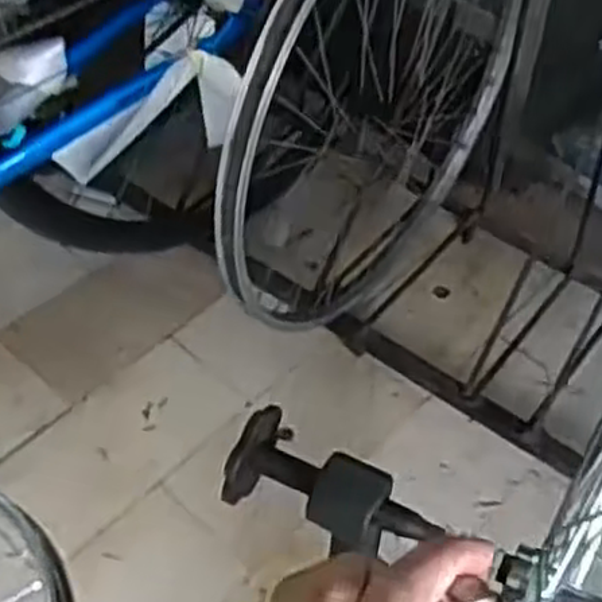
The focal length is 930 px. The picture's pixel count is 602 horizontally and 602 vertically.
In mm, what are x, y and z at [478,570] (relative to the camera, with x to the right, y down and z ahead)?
(57, 86, 298)

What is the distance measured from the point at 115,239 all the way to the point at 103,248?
0.068 feet

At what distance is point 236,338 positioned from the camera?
1.190 metres

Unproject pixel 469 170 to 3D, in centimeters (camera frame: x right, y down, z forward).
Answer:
(23.2, -18.0, 126.2)

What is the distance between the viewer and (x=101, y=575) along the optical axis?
3.434 feet

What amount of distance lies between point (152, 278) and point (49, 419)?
0.715 ft

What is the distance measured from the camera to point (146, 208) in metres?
1.201

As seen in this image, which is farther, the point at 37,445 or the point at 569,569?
the point at 37,445

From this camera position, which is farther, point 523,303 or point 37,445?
point 523,303

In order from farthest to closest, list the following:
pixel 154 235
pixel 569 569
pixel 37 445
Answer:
pixel 154 235, pixel 37 445, pixel 569 569

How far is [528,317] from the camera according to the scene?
120.7cm

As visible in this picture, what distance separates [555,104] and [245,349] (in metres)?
0.554

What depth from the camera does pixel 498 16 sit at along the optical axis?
1.173 m

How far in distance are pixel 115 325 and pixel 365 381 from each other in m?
0.320

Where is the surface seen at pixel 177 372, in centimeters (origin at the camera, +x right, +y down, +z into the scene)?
(-15.0, 8.6, 115.9)

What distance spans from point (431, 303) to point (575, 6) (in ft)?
1.426

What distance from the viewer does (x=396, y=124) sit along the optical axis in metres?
1.121

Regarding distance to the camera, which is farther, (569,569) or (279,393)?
(279,393)

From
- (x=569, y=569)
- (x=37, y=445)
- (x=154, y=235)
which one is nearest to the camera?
(x=569, y=569)

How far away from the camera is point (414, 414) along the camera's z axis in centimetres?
112.9

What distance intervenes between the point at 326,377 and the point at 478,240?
30.0cm

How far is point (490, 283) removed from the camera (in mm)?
1284

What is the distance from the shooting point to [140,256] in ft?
3.987
